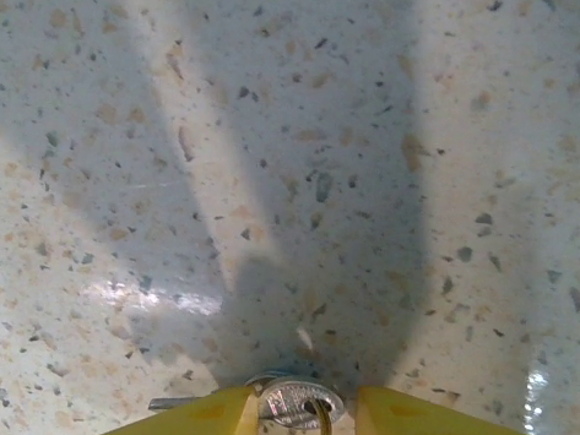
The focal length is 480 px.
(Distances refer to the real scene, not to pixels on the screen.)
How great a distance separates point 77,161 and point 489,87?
0.251 feet

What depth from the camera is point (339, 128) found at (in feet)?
0.273

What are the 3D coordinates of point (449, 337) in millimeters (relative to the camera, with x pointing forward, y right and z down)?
(86, 29, 22)

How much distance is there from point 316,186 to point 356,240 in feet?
0.039

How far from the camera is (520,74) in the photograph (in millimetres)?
76

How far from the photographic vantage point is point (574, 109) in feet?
0.246

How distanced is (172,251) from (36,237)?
30 mm

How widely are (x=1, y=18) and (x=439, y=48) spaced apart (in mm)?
80

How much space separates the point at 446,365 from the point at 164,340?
5.6cm

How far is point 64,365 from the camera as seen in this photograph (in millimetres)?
105

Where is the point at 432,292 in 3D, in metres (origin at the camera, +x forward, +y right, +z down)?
(0.085, 0.026, 0.013)

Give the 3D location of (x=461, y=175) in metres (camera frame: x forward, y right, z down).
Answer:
(0.081, 0.029, -0.007)

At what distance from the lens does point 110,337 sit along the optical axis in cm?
10.1

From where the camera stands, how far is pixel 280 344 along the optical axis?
0.307 ft

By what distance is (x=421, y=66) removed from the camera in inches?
3.09

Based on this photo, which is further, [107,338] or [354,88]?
[107,338]

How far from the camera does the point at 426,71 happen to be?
0.257 ft

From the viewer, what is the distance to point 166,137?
0.090 meters

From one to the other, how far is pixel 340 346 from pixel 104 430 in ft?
0.192
